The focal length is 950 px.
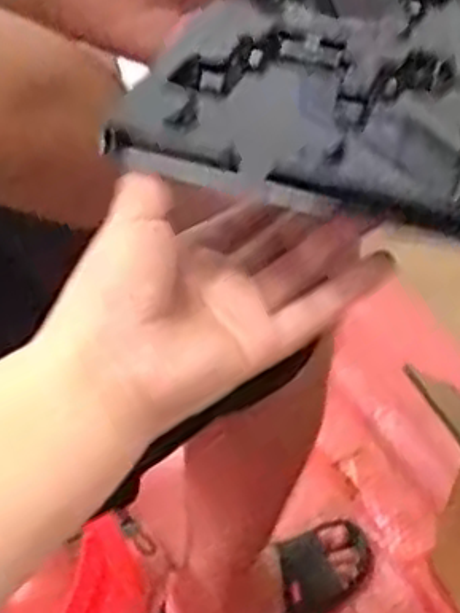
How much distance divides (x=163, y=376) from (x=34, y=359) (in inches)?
1.79

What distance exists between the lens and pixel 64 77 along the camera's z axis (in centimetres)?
47.8

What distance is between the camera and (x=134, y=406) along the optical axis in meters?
0.335

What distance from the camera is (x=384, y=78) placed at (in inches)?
15.85

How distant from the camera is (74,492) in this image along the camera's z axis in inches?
12.82

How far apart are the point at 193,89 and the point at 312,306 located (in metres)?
0.104

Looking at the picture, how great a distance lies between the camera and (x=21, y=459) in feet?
1.040

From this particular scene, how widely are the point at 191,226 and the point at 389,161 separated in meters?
0.089

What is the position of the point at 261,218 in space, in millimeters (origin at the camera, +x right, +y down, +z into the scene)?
(14, -38, 423)

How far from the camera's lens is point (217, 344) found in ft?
1.157

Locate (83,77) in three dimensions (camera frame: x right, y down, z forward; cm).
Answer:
(-7.3, -11.3, 48.6)

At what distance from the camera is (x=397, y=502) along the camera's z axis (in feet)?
3.688

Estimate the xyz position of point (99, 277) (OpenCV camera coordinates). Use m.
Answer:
(-0.047, -0.010, 0.347)

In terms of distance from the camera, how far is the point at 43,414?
0.324m

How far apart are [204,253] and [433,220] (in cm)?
10.1

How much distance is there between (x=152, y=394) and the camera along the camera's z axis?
338 millimetres
